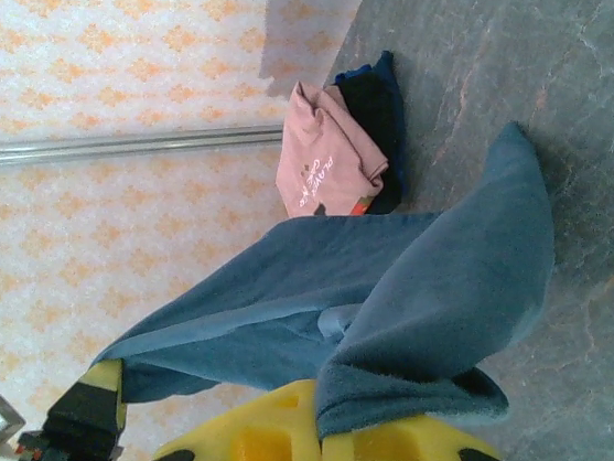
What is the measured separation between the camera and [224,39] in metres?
0.736

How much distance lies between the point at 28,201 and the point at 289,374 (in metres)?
0.735

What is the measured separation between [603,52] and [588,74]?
0.79 inches

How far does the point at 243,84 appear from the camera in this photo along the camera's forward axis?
0.862 m

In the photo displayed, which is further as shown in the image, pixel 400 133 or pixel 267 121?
pixel 267 121

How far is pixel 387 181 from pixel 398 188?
0.021 m

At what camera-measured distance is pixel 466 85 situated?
1.613 feet

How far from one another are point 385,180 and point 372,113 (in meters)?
0.099

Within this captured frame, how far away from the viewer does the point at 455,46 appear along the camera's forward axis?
50.0 centimetres

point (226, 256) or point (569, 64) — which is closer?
point (569, 64)

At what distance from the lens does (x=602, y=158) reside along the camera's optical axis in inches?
13.84

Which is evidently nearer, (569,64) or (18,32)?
(569,64)

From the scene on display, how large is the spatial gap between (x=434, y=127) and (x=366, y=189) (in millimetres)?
121

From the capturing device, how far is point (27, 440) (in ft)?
1.178

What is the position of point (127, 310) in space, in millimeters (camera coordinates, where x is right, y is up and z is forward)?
(-346, -154, 840)

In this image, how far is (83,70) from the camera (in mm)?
728

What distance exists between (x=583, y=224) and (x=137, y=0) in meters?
0.646

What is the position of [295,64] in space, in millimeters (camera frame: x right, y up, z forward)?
(-21, 324, 842)

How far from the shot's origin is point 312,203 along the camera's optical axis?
686 millimetres

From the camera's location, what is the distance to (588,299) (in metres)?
0.384

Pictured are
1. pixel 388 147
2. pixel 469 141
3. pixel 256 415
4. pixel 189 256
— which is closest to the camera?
pixel 256 415

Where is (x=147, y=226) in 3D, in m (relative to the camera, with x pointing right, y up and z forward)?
(-0.330, 0.008, 0.903)

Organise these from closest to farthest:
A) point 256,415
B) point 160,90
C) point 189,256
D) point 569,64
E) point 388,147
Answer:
point 256,415
point 569,64
point 388,147
point 160,90
point 189,256
